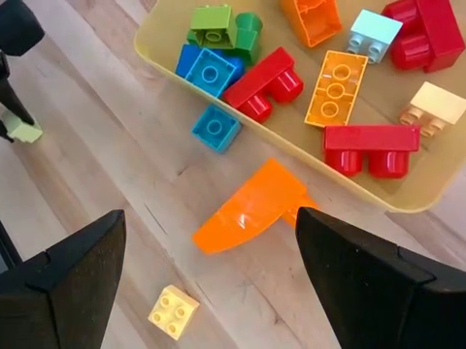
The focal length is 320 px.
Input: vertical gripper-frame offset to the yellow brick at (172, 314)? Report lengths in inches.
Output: Down 6.0 inches
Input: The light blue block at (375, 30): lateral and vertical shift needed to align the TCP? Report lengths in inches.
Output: Right 5.2 inches, up 2.9 inches
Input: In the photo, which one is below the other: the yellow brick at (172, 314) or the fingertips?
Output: The yellow brick at (172, 314)
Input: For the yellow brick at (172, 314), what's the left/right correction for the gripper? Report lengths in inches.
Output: Left 1.0 inches
